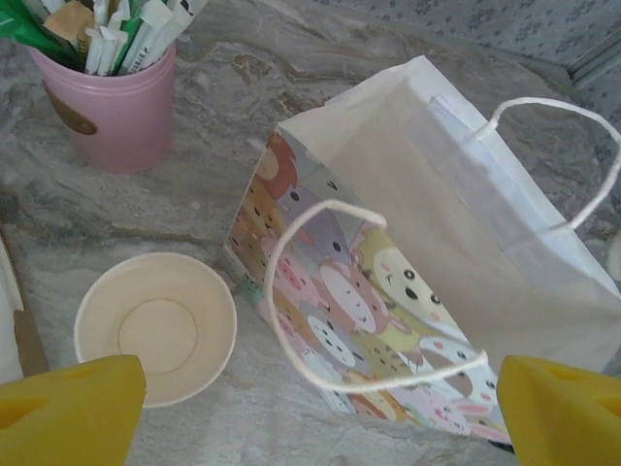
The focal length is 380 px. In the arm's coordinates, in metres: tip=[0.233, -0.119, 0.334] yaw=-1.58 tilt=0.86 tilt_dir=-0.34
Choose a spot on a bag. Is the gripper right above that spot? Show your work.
Bag: pixel (475, 245)
Going straight down, the gripper lands at: (206, 375)
Error right in the image ~ 0.174 m
Error up in the image ~ 0.094 m
Image right, in the arm's axes = (cos(yaw), sin(yaw)) = (cos(-1.58), sin(-1.58)) = (-0.009, -1.000)
Image up, in the arm's axes = (-sin(yaw), cos(yaw)) = (1.000, -0.009)
Move = error right * image right + error up * image up = 0.174 * (-0.009, -1.000) + 0.094 * (1.000, -0.009) = (0.092, -0.175) m
New position = tip + move = (0.233, -0.119) + (0.092, -0.175) = (0.325, -0.294) m
Length of the move = sqrt(0.092**2 + (-0.175)**2) = 0.198 m
Lined up (within 0.02 m)? 0.198 >= 0.02, so no
